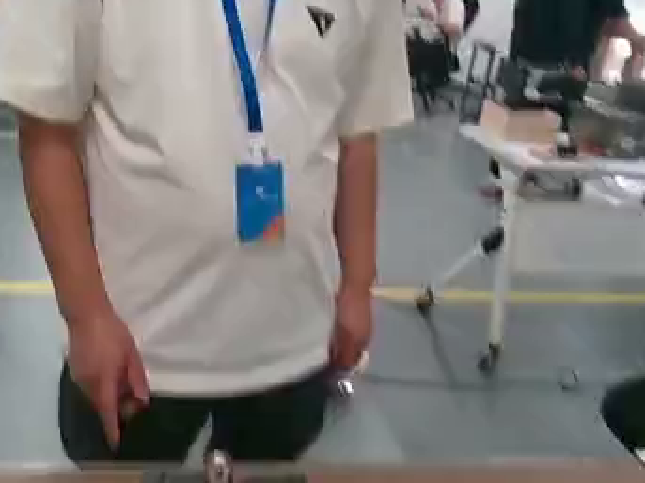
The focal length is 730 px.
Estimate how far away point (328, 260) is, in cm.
91.0
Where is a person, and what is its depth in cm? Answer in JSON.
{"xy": [207, 145], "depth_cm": 77.2}
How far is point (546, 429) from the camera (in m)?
2.232
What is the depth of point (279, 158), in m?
0.801
